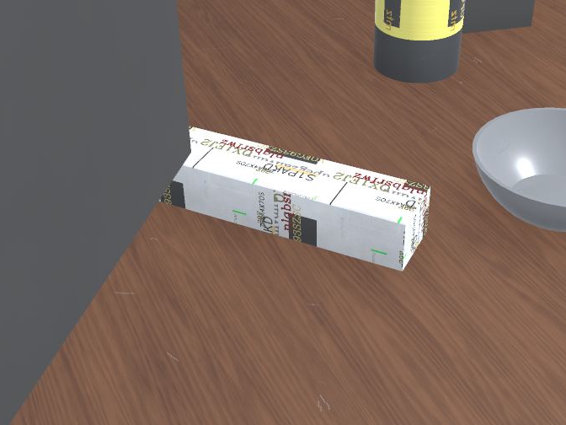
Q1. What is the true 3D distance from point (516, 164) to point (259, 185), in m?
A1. Approx. 0.194 metres.

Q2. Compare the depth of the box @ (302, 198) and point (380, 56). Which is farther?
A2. Point (380, 56).

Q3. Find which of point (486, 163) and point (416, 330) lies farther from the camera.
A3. Point (486, 163).

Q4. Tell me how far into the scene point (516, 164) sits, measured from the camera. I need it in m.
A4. Approx. 0.659 metres.

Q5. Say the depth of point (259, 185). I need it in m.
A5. Approx. 0.600 metres.

